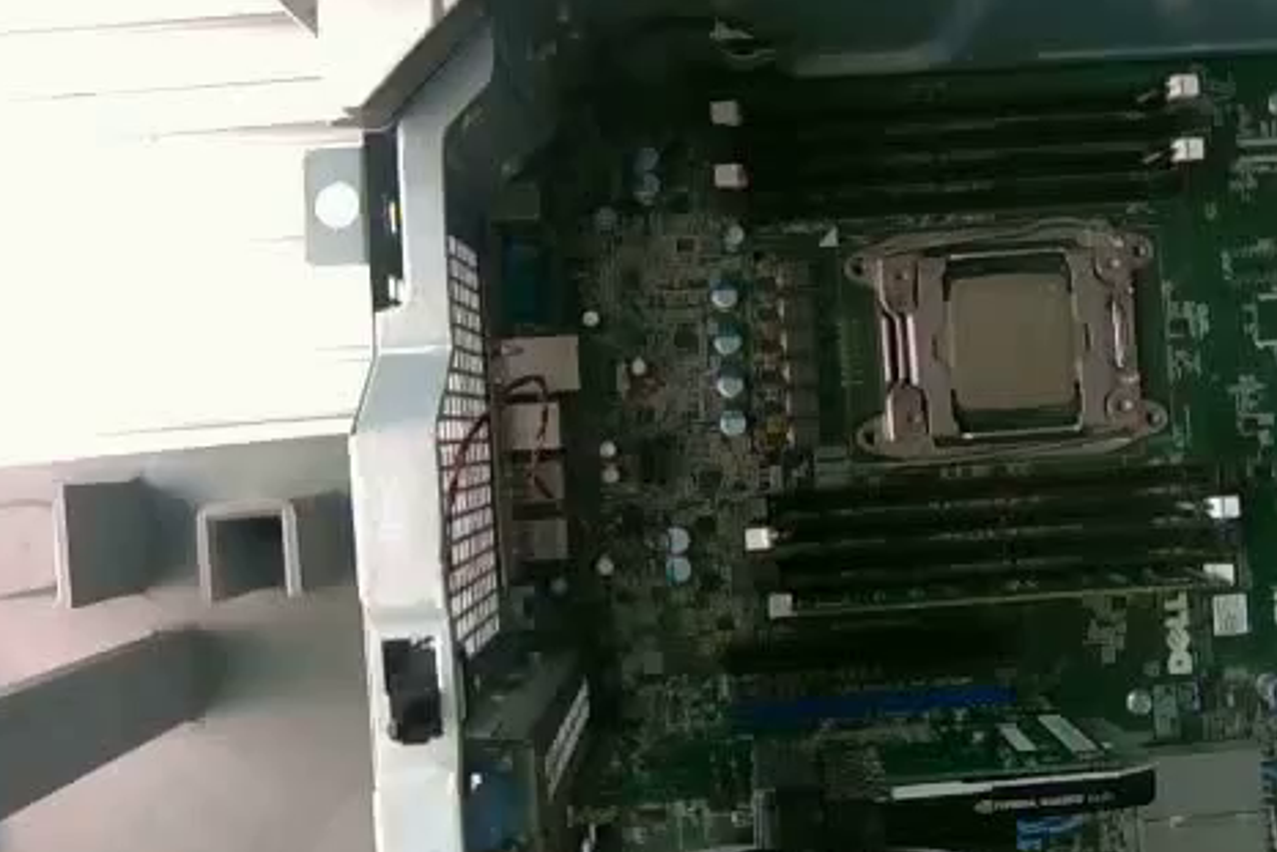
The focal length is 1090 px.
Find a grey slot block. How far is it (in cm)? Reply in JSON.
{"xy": [105, 524], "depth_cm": 34.4}
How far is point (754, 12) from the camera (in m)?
0.30
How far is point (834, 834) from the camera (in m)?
0.13
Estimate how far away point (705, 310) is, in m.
0.36
